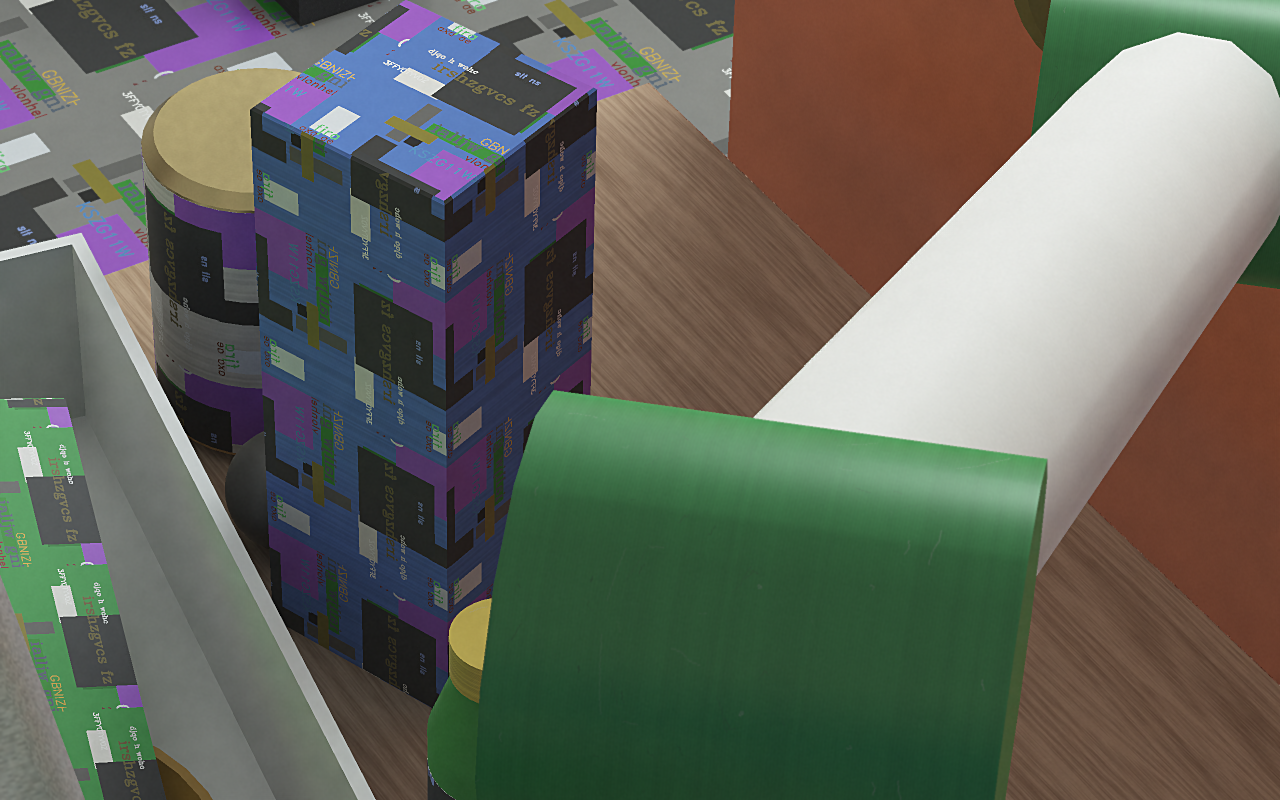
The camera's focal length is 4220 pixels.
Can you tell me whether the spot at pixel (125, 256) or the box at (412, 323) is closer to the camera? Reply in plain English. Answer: The box at (412, 323) is nearer.
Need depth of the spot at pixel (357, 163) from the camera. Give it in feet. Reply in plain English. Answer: Its depth is about 3.9 feet.
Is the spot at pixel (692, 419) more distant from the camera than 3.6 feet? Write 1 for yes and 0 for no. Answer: 0
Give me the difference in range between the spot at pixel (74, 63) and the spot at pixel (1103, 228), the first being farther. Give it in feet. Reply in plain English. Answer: By about 7.8 feet.
